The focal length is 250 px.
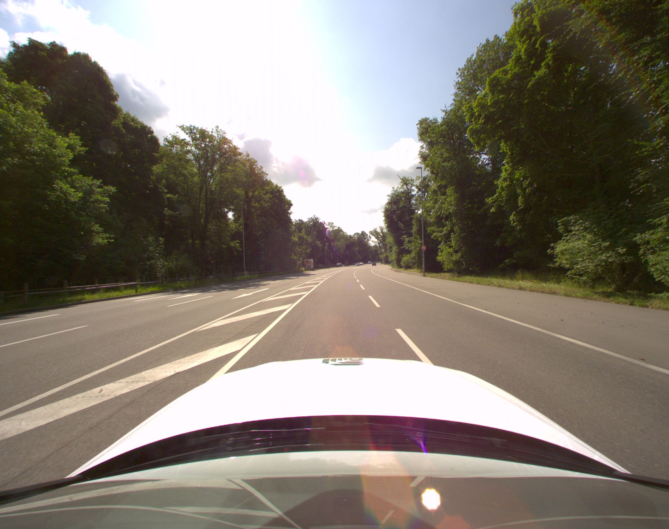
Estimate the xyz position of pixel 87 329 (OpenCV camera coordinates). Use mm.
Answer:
(-6298, 1642, 6274)

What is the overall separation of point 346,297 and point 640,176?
975 centimetres

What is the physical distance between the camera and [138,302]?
1102 cm

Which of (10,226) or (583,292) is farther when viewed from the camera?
(10,226)

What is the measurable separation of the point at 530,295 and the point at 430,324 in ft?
25.1

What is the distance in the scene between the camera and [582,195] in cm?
1148

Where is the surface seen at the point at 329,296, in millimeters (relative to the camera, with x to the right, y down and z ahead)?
(-419, 1527, 11520)

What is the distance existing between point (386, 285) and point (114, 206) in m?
24.9

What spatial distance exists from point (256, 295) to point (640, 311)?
44.9 feet

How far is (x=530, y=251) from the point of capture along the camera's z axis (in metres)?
17.9

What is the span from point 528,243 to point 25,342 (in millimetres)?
29697

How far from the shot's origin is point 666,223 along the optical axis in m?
7.15

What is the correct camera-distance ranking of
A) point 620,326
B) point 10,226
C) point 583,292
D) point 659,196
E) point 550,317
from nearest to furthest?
point 620,326 < point 550,317 < point 659,196 < point 583,292 < point 10,226

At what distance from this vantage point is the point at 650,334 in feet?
16.4

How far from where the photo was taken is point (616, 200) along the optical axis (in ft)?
34.9

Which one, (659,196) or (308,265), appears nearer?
(659,196)

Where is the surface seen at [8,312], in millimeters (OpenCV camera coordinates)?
(-12755, 1895, 9655)

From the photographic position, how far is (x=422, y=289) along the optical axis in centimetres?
1406

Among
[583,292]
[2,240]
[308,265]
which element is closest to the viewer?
[583,292]

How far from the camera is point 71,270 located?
56.5ft

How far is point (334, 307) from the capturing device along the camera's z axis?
864 cm

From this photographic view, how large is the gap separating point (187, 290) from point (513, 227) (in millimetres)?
23458

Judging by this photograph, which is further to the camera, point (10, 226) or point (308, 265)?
point (308, 265)
